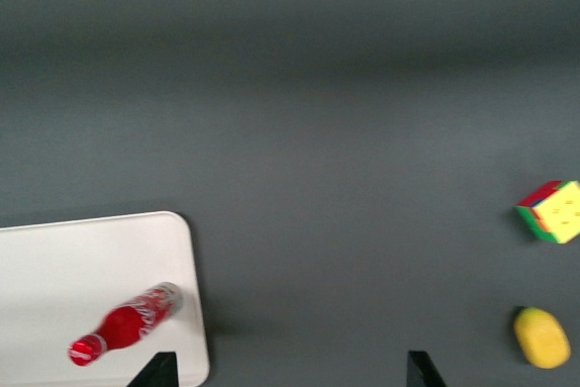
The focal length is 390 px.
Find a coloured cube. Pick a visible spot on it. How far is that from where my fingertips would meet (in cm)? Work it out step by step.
Where the fingertips would meet: at (288, 358), depth ≈ 15.5 cm
Coloured cube: at (558, 211), depth ≈ 48.4 cm
Forward = object depth − fingertip depth = 48.4 − 15.5 = 32.9 cm
Right of the fingertips ≈ 31.7 cm
Down from the fingertips ≈ -7.0 cm
Distance = √(forward² + right² + down²) = √(32.9² + 31.7² + (-7.0)²) = 46.2 cm
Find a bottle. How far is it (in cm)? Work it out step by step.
Location: (131, 320)
Edge pixels: (114, 308), (136, 341)
Size in pixels = √((136 − 114)² + (341 − 308)²) = 40 px
Physical size ≈ 4.5 cm
Depth = focal length × physical size ÷ size in pixels = 390 × 4.5 ÷ 40 = 43.9 cm
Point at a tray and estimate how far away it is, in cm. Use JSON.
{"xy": [56, 277], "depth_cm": 56.3}
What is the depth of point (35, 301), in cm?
57.0
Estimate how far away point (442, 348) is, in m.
0.551
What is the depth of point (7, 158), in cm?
55.2
